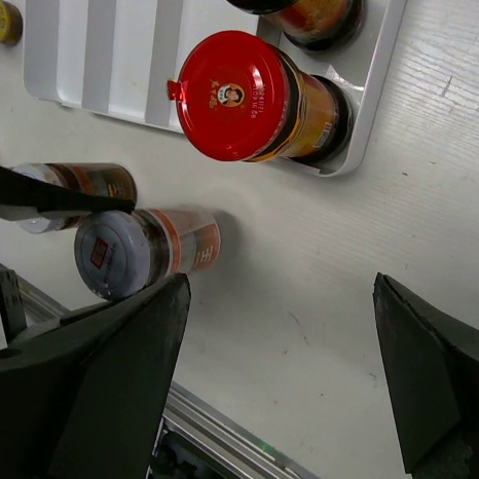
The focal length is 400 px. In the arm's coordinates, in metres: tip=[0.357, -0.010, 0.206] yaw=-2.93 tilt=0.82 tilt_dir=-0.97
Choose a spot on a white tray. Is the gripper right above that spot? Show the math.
White tray: pixel (105, 46)
Going straight down, the gripper lands at: (381, 228)
Gap right in the picture ≈ -0.277 m
Gap up in the picture ≈ 0.169 m
Picture right, in the arm's axes = (cos(yaw), sin(yaw)) = (cos(-2.93), sin(-2.93)) = (-0.978, -0.210)
Picture up, in the arm's axes = (-sin(yaw), cos(yaw)) = (0.210, -0.978)
Move = gap right × picture right + gap up × picture up = -0.277 × (-0.978, -0.210) + 0.169 × (0.210, -0.978) = (0.306, -0.107) m
Goal = tip + move = (0.357, -0.010) + (0.306, -0.107) = (0.663, -0.117) m
Length of the move = √(0.306² + (-0.107)²) = 0.324 m
Lined up (within 0.02 m)? 0.324 ≥ 0.02, so no
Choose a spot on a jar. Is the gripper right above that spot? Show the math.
Jar: pixel (249, 108)
Going straight down, the gripper lands at: (381, 228)
Gap right in the picture ≈ -0.042 m
Gap up in the picture ≈ 0.074 m
Picture right, in the arm's axes = (cos(yaw), sin(yaw)) = (cos(-2.93), sin(-2.93)) = (-0.978, -0.210)
Picture up, in the arm's axes = (-sin(yaw), cos(yaw)) = (0.210, -0.978)
Move = gap right × picture right + gap up × picture up = -0.042 × (-0.978, -0.210) + 0.074 × (0.210, -0.978) = (0.057, -0.064) m
Goal = tip + move = (0.357, -0.010) + (0.057, -0.064) = (0.414, -0.074) m
Length of the move = √(0.057² + (-0.064)²) = 0.086 m
Lined up (within 0.02 m)? 0.086 ≥ 0.02, so no
